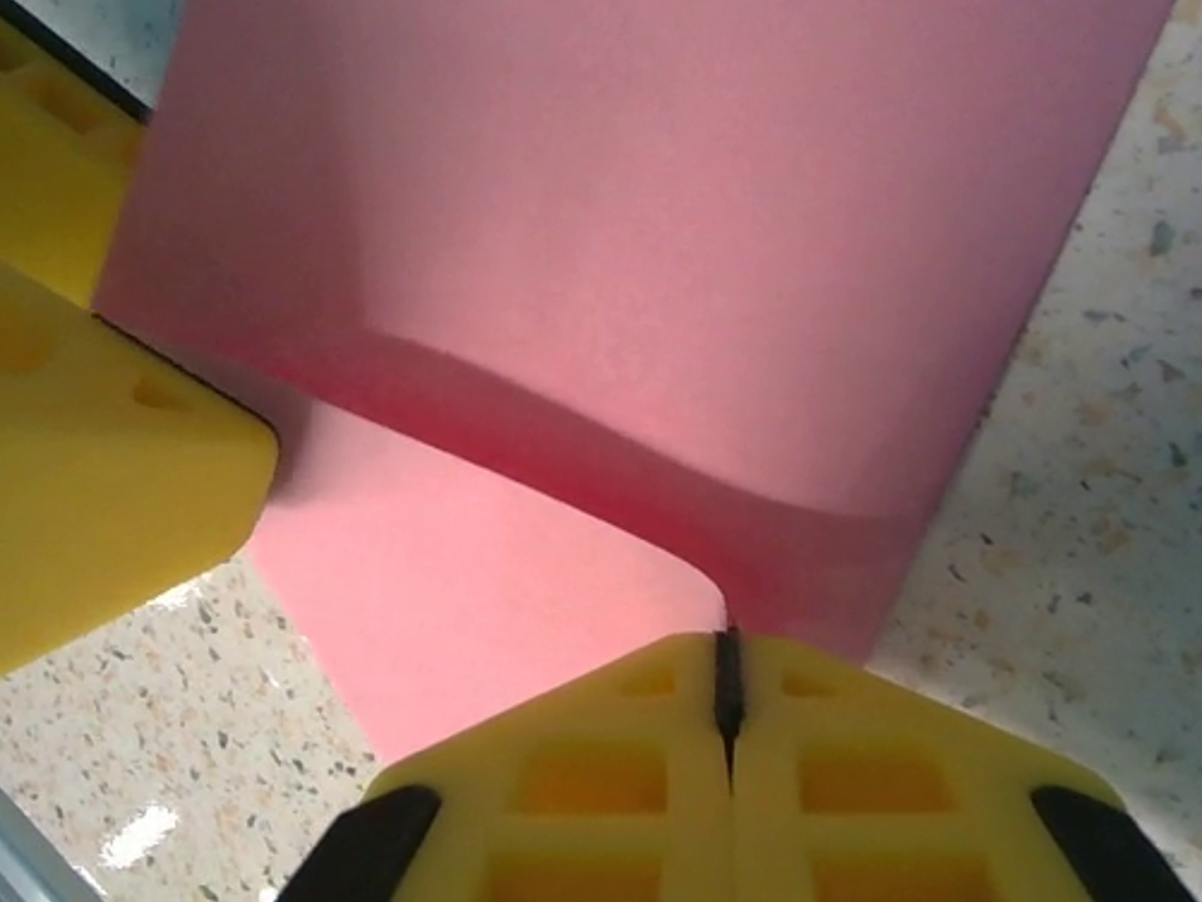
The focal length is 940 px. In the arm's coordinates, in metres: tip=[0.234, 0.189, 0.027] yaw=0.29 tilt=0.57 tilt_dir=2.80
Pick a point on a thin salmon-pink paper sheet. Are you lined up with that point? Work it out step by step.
Thin salmon-pink paper sheet: pixel (636, 118)
Where the gripper would land: (796, 624)
Gap right in the image ≈ -0.017 m
Gap up in the image ≈ 0.056 m
Image right, in the arm's axes = (cos(yaw), sin(yaw)) = (cos(0.29), sin(0.29)) = (0.958, 0.286)
Image up, in the arm's axes = (-sin(yaw), cos(yaw)) = (-0.286, 0.958)
Move = gap right × image right + gap up × image up = -0.017 × (0.958, 0.286) + 0.056 × (-0.286, 0.958) = (-0.032, 0.049) m
Target = tip + move = (0.234, 0.189) + (-0.032, 0.049) = (0.202, 0.238) m
Length of the move = √((-0.032)² + 0.049²) = 0.059 m
Lined up (within 0.02 m)? 0.059 ≥ 0.02, so no
